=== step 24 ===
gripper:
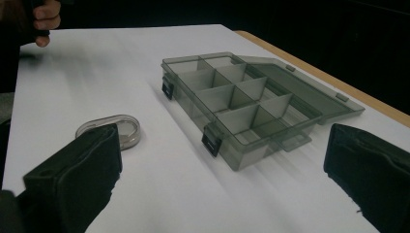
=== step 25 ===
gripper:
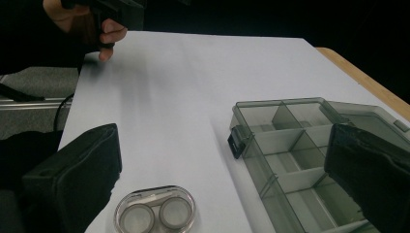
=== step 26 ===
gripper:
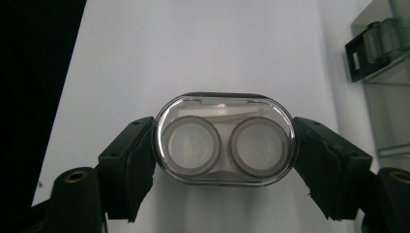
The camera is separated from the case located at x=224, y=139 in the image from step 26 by 3 in.
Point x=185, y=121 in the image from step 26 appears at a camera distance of 3 in.
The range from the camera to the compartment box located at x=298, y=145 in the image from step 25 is 9 in.
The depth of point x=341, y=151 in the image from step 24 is 3 in.
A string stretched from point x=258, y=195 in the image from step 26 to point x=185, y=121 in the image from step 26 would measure 3 in.
